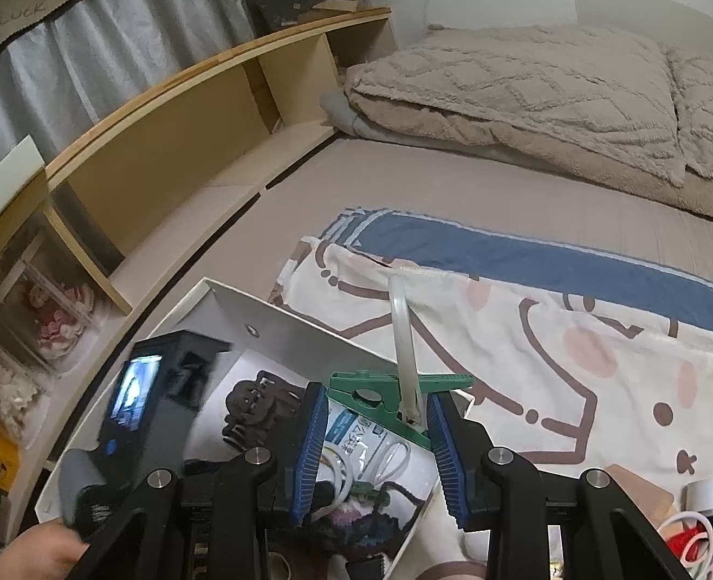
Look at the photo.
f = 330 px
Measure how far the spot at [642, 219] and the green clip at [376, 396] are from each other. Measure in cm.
53.0 centimeters

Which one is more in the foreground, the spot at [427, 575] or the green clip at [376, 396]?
the green clip at [376, 396]

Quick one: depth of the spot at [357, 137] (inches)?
29.6 inches

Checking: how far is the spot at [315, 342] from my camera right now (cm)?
25.5 centimeters

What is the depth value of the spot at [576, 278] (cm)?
31.6 centimeters

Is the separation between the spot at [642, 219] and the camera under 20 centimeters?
no

